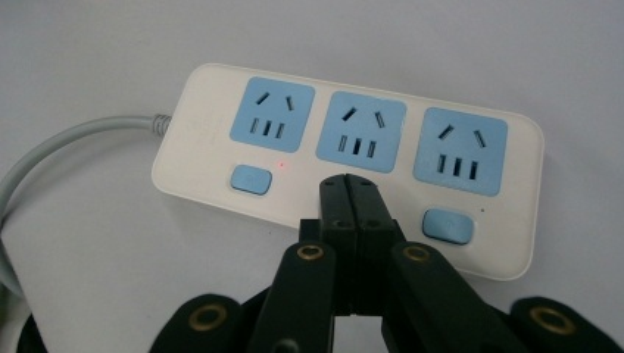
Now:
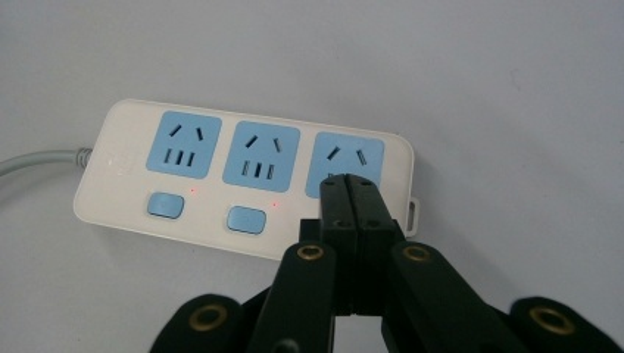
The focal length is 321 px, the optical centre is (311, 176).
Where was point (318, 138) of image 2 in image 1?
[428, 115]
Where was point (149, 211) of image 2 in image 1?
[232, 184]
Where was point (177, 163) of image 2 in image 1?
[264, 135]
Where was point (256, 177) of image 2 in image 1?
[355, 154]
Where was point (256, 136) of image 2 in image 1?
[355, 108]
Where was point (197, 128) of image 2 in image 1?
[287, 97]
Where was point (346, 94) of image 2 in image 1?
[445, 71]
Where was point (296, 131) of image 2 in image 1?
[402, 105]
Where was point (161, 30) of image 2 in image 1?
out of view
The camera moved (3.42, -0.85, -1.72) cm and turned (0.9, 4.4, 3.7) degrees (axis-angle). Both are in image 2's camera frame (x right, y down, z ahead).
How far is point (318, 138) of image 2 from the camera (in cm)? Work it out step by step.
Match in image 1: (428, 115)
Lens distortion: small
Corrected for the turn = (428, 115) rotated by (-0.9, -4.4, -3.7) degrees = (397, 115)
Parallax in x = 397 − 318 = 79 px
Pixels from centre = 397 − 311 = 86 px
Depth = (focal length × move right − pixels from centre × move ahead) ÷ parallax = (321 × 3.42 − 86 × (-1.72)) ÷ 79 = (1097.82 − (-147.92)) ÷ 79 = 1245.74 ÷ 79 = 15.8 cm
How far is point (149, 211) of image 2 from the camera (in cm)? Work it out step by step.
Match in image 1: (232, 184)
Lens distortion: small
Corrected for the turn = (232, 184) rotated by (-0.9, -4.4, -3.7) degrees = (206, 195)
Parallax in x = 206 − 149 = 57 px
Pixels from centre = 206 − 311 = -105 px
Depth = (focal length × move right − pixels from centre × move ahead) ÷ parallax = (321 × 3.42 − (-105) × (-1.72)) ÷ 57 = (1097.82 − 180.6) ÷ 57 = 917.22 ÷ 57 = 16.1 cm
